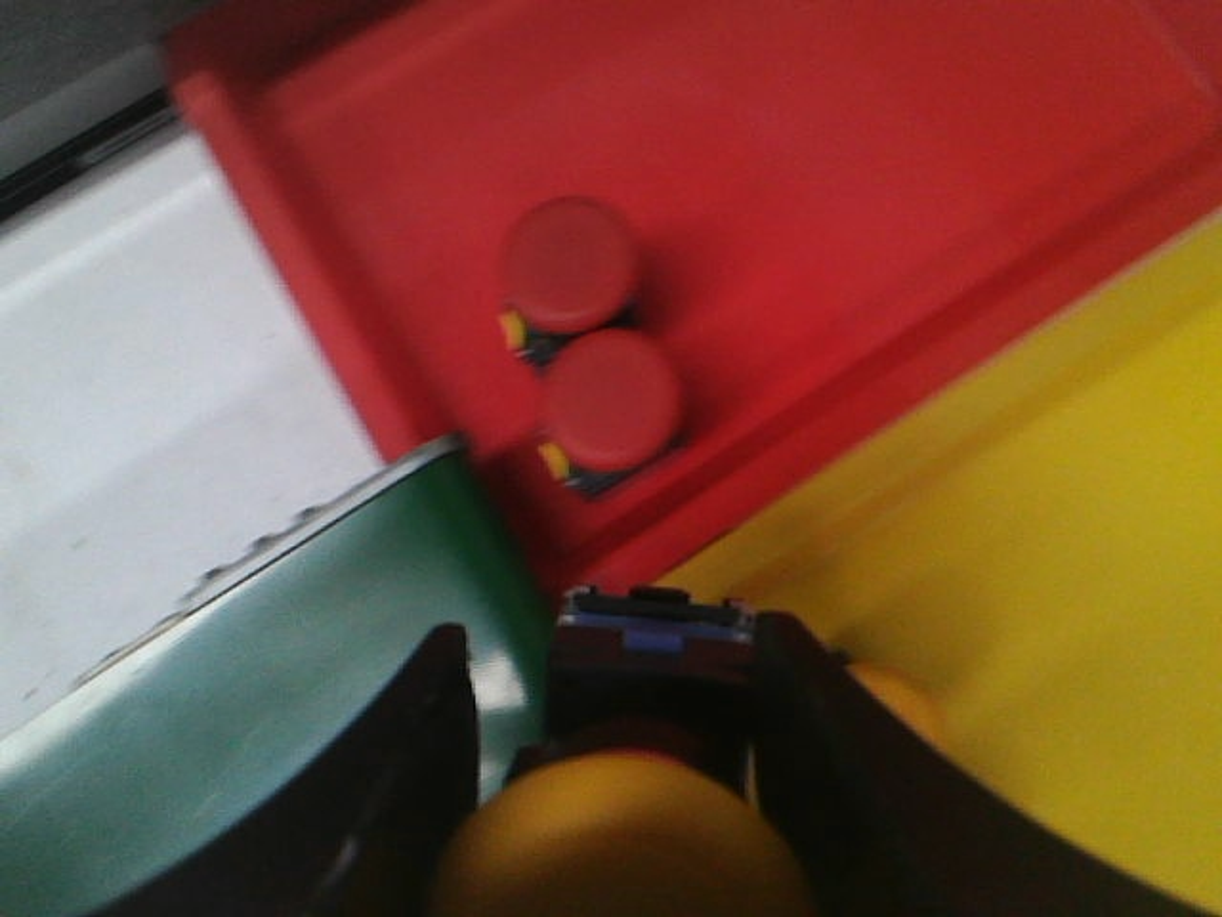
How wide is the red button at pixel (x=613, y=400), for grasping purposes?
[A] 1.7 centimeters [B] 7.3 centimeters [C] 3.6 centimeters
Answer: [C] 3.6 centimeters
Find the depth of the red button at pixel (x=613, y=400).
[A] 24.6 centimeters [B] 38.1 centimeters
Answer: [A] 24.6 centimeters
